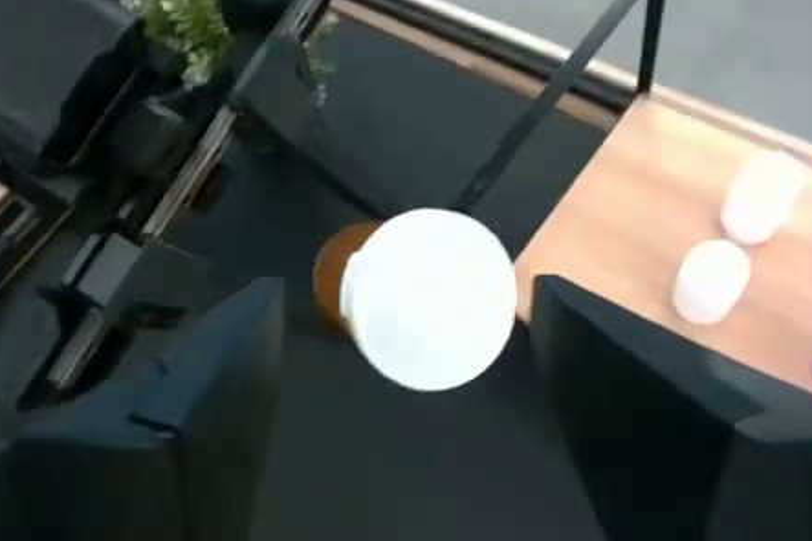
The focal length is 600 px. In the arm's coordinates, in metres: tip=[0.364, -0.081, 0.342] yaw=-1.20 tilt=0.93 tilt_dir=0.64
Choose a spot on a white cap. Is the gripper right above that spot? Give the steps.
White cap: pixel (427, 285)
Spot straight below the gripper: (467, 368)
Offset right in the image: about -0.006 m
Offset up in the image: about 0.016 m
Image right, in the arm's axes = (cos(yaw), sin(yaw)) = (cos(-1.20), sin(-1.20)) = (0.362, -0.932)
Image up, in the arm's axes = (-sin(yaw), cos(yaw)) = (0.932, 0.362)
Move = offset right * image right + offset up * image up = -0.006 * (0.362, -0.932) + 0.016 * (0.932, 0.362) = (0.013, 0.011) m
New position = tip + move = (0.364, -0.081) + (0.013, 0.011) = (0.377, -0.070) m
Distance to move = sqrt(0.013^2 + 0.011^2) = 0.017 m
Lined up (within 0.02 m)? 0.017 < 0.02, so yes
